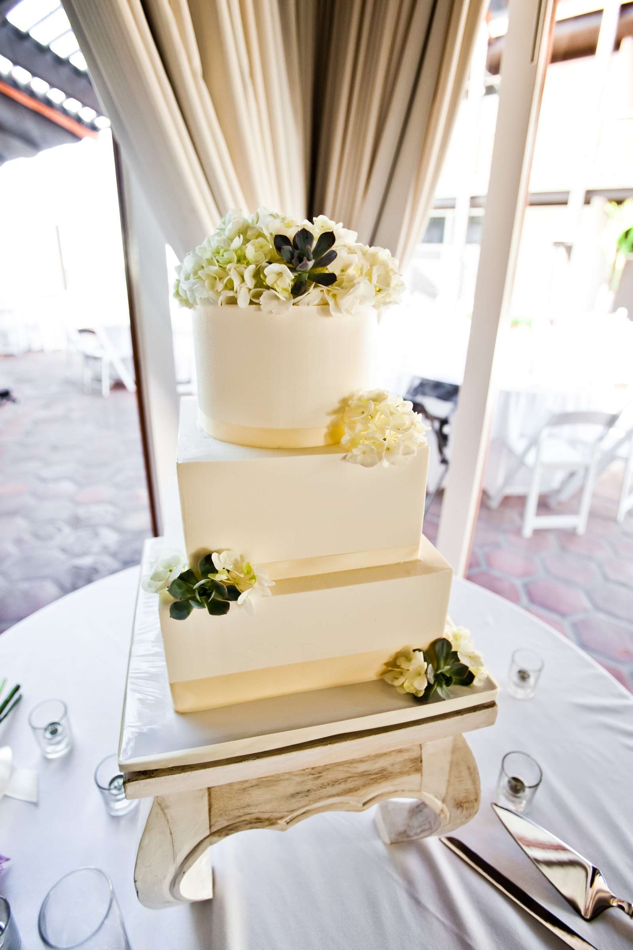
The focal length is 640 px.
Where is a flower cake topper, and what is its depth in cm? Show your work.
Position in the image: (286, 267)
Edges: (183, 261), (398, 271)
Apparent span = sqrt((398 - 183)**2 + (271 - 261)**2) = 215 px
Physical span ~ 21.0 cm
Distance = focal length * physical span / apparent span = 640 * 21.0 / 215 = 62.5 cm
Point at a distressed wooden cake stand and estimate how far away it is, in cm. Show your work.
Position in the image: (284, 766)
Edges: (124, 777), (470, 751)
Apparent span = sqrt((470 - 124)**2 + (777 - 751)**2) = 347 px
Physical span ~ 38.1 cm
Distance = focal length * physical span / apparent span = 640 * 38.1 / 347 = 70.3 cm
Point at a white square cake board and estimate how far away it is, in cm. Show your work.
Position in the image: (253, 717)
Edges: (124, 715), (495, 697)
Apparent span = sqrt((495 - 124)**2 + (715 - 697)**2) = 371 px
Physical span ~ 40.2 cm
Distance = focal length * physical span / apparent span = 640 * 40.2 / 371 = 69.3 cm
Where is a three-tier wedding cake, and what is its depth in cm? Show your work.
Position in the image: (295, 483)
Edges: (276, 217), (311, 688)
Apparent span = sqrt((311 - 276)**2 + (688 - 217)**2) = 472 px
Physical span ~ 49.1 cm
Distance = focal length * physical span / apparent span = 640 * 49.1 / 472 = 66.6 cm
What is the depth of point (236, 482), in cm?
64.6
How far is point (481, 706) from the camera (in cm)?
75.2
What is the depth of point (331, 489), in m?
0.677
